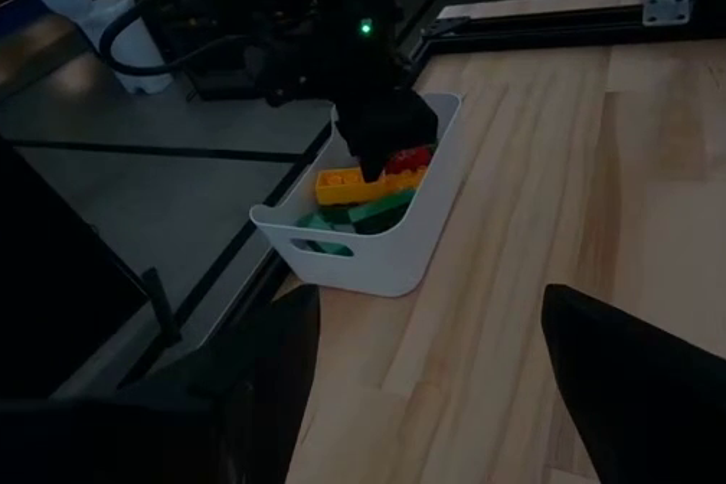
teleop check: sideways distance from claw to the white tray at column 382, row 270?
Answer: 0.022 m to the left
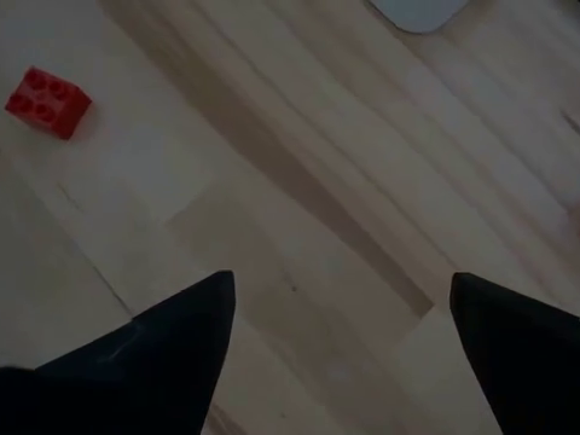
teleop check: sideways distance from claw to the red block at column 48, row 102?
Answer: 0.170 m to the left
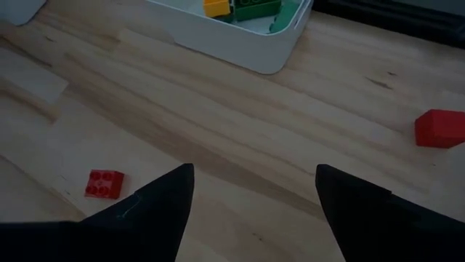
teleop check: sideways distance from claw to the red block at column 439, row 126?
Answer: 0.191 m to the right
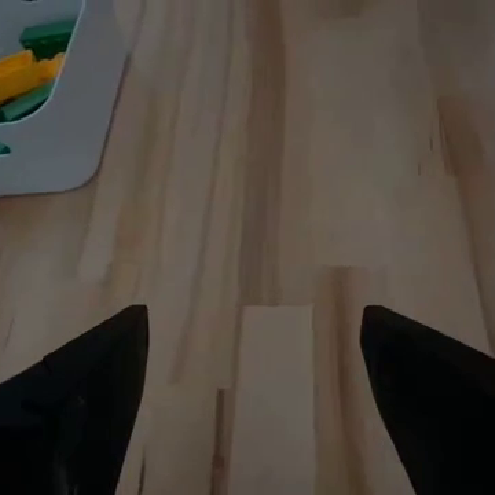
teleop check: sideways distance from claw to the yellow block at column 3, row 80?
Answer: 0.190 m to the left
